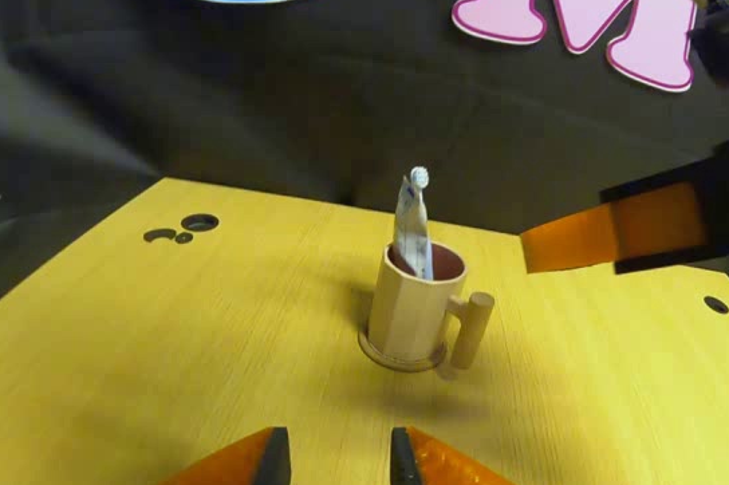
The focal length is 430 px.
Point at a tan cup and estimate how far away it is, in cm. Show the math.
Position in the image: (413, 306)
Endpoints: (374, 294), (485, 325)
Apparent size = sqrt((485 - 374)^2 + (325 - 294)^2) = 115 px
Physical size: about 10.1 cm
Distance = focal length * physical size / apparent size = 430 * 10.1 / 115 = 37.8 cm
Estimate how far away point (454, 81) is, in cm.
50.1
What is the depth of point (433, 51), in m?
0.474
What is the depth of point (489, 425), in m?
0.329
